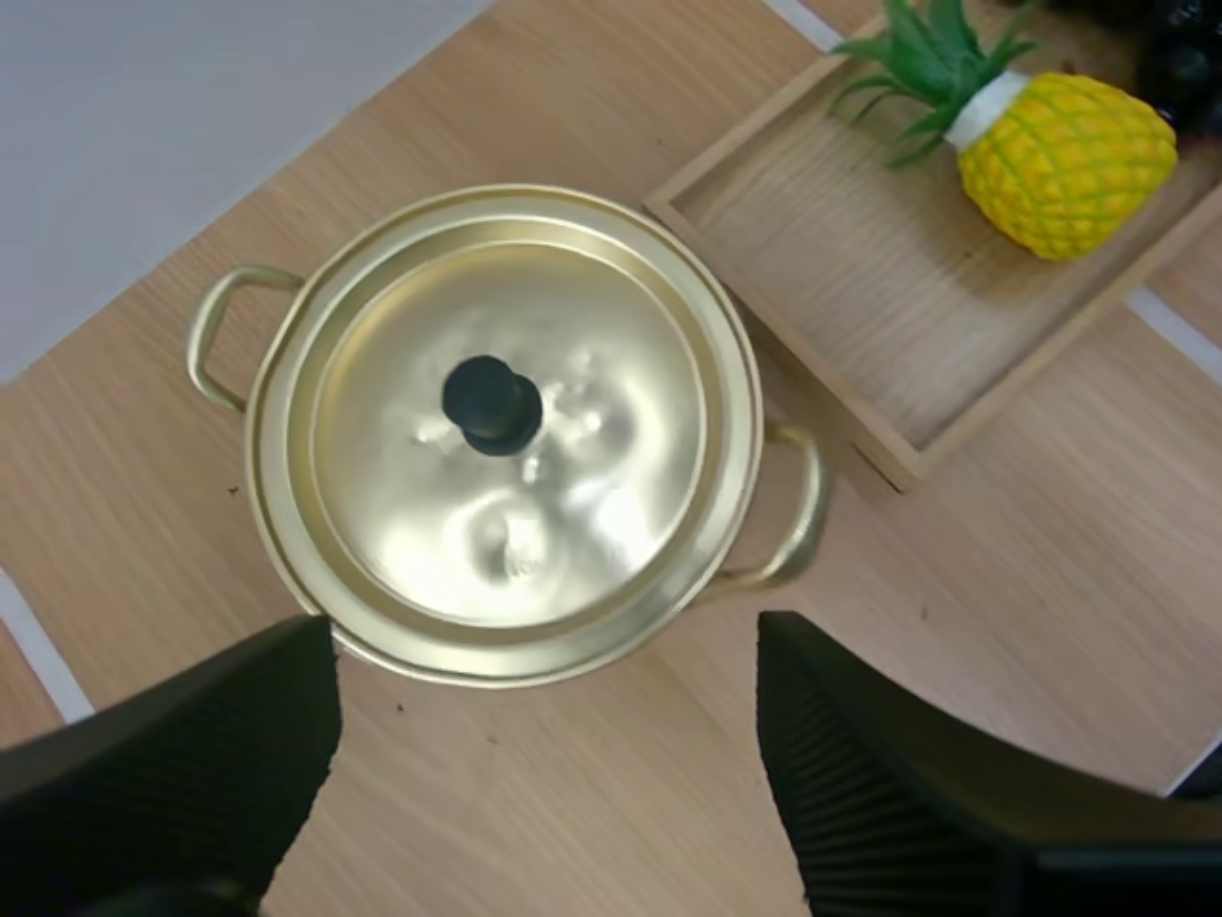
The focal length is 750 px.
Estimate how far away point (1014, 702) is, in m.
0.280
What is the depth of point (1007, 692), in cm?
28.1
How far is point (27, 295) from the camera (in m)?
0.350
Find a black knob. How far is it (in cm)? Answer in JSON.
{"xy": [493, 404], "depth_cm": 21.6}
